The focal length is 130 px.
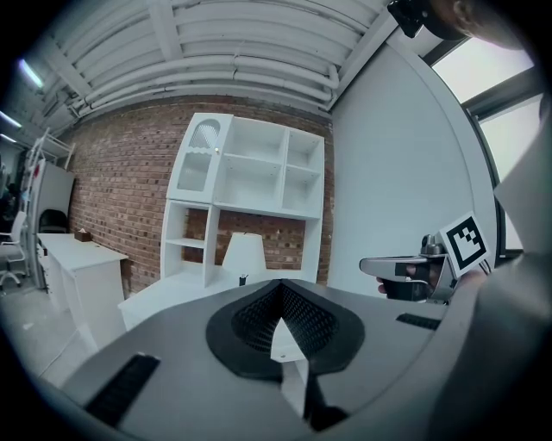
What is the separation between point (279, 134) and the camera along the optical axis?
910mm

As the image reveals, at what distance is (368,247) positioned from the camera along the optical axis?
0.781m

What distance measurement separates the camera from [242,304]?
6.8cm

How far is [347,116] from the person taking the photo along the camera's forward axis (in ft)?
3.444

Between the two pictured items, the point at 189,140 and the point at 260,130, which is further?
the point at 260,130

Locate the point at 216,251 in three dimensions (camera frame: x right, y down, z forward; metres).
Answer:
(-0.474, 0.267, 0.963)

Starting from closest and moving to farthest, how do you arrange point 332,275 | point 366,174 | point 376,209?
point 376,209, point 366,174, point 332,275

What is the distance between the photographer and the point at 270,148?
1038mm

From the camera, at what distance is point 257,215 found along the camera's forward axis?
1047 millimetres

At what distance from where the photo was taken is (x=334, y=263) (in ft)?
3.583

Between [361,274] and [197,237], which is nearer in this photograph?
[361,274]

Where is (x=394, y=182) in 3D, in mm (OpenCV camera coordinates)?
(736, -227, 631)

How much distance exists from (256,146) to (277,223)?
2.221 ft

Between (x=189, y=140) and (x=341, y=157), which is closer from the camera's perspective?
(x=189, y=140)

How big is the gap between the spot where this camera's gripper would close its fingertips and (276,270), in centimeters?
94.0

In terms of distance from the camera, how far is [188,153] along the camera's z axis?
26.54 inches

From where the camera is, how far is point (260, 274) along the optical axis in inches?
37.12

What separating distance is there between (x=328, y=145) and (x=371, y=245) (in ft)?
3.622

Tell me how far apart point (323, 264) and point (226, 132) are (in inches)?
51.95

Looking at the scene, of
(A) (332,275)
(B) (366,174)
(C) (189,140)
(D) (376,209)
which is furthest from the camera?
(A) (332,275)

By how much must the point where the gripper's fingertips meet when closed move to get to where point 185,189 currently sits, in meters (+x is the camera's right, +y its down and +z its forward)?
(-0.535, -0.220, 0.548)

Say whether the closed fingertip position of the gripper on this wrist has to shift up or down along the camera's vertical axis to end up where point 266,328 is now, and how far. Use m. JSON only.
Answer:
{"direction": "down", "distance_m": 0.031}

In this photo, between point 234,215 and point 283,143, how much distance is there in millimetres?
667

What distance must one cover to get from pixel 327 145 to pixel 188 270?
1.747 m

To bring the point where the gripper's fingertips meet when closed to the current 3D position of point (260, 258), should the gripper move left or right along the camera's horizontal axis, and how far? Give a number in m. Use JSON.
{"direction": "left", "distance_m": 0.081}

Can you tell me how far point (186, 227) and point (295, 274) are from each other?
95.5 cm

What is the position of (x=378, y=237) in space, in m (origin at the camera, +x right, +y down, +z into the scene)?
(0.663, 0.124, 0.720)
